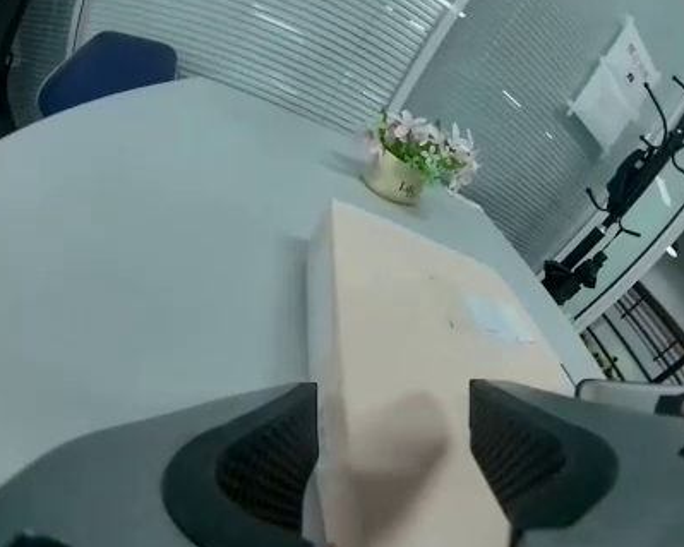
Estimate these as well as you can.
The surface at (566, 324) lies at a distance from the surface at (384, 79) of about 782 millimetres.
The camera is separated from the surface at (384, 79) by 603 millimetres.
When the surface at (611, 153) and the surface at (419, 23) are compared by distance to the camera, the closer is the surface at (419, 23).
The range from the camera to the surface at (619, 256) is 1076 millimetres.
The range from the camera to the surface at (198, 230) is 231 millimetres.
